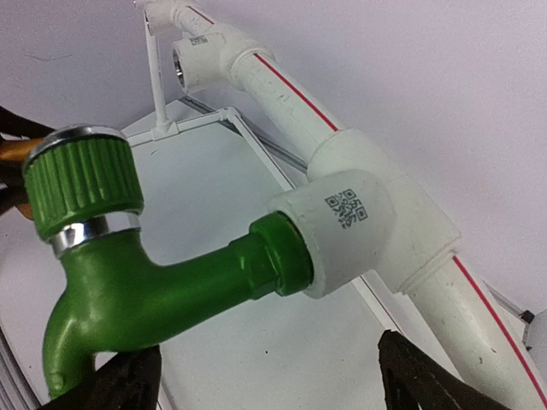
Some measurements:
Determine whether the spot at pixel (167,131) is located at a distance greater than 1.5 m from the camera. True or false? false
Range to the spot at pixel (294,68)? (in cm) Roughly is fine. 57 cm
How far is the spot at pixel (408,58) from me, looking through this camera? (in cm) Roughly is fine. 40 cm
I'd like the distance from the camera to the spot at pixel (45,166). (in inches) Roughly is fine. 3 in
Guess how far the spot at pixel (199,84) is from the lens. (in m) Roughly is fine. 0.17 m
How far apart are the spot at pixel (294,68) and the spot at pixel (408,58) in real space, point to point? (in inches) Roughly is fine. 10 in
